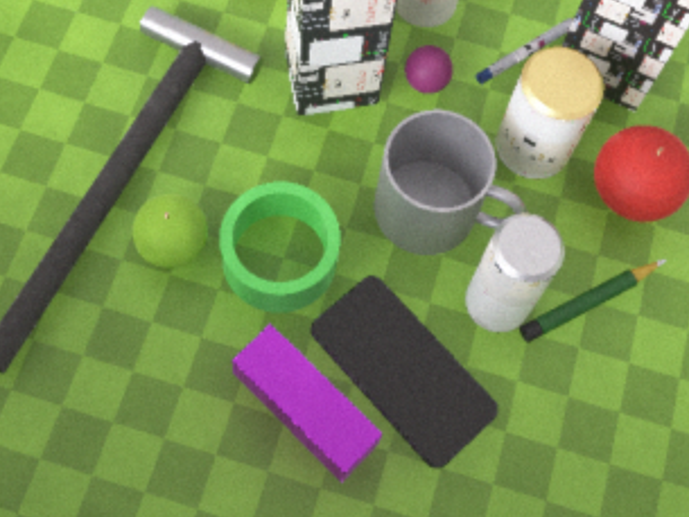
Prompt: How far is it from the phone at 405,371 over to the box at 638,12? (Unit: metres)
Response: 0.341 meters

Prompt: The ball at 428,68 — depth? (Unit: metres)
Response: 0.987 meters

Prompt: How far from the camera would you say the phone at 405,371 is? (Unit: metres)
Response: 0.927 meters

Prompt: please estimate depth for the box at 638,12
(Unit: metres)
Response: 0.903 meters

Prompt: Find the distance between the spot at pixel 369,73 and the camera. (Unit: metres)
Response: 0.959 meters

